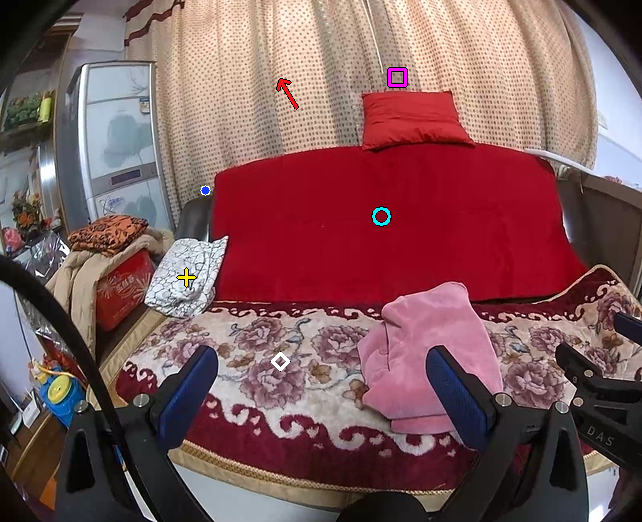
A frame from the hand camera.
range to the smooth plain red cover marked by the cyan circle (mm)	728
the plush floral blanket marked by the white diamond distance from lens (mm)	491
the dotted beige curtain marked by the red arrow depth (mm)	826
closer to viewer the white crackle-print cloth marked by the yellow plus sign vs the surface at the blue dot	white crackle-print cloth marked by the yellow plus sign
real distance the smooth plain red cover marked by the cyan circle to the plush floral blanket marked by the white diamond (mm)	511
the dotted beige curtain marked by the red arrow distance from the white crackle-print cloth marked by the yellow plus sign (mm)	915
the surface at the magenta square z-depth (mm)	784
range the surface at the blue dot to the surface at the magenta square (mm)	1102
